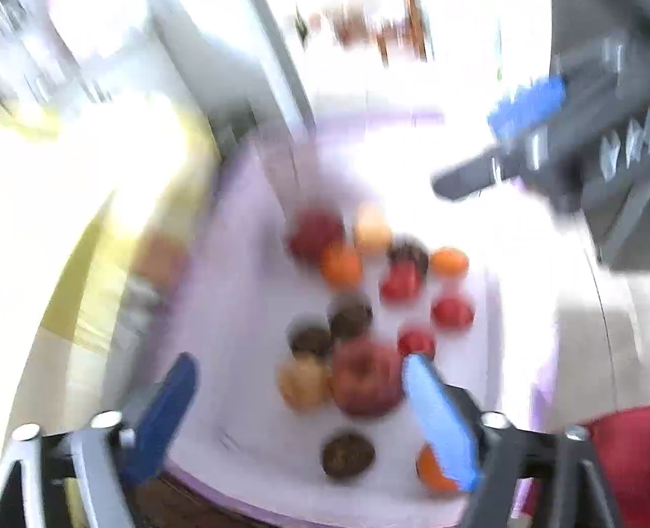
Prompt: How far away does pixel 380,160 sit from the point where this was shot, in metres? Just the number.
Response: 0.277

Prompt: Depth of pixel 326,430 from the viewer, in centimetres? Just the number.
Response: 20.2

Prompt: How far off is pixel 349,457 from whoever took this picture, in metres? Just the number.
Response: 0.174

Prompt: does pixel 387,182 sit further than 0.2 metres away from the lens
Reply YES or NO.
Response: YES

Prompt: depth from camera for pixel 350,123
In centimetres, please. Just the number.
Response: 25.5

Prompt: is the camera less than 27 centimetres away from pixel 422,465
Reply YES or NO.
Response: YES

